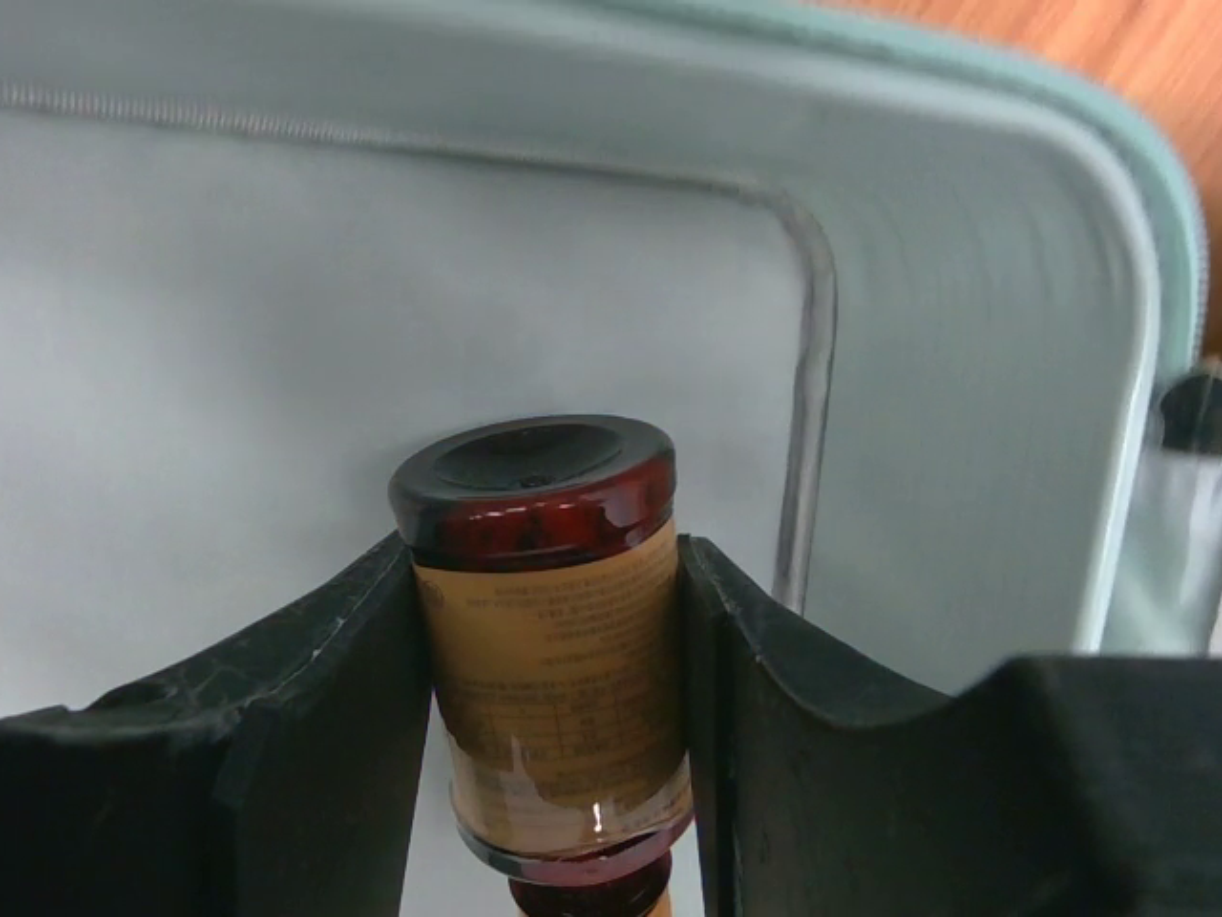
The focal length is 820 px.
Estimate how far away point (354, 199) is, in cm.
14.4
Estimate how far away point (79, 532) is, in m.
0.140
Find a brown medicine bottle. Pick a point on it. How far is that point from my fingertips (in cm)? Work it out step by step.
Where the fingertips would meet: at (558, 553), depth ≈ 14.9 cm
Brown medicine bottle: at (535, 497), depth ≈ 11.0 cm
Ahead = object depth − fingertip depth = 11.0 − 14.9 = -3.9 cm
Right of the fingertips ≈ -0.2 cm
Down from the fingertips ≈ -1.2 cm
Straight-line distance = √(ahead² + right² + down²) = √((-3.9)² + (-0.2)² + (-1.2)²) = 4.1 cm
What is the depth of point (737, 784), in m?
0.090
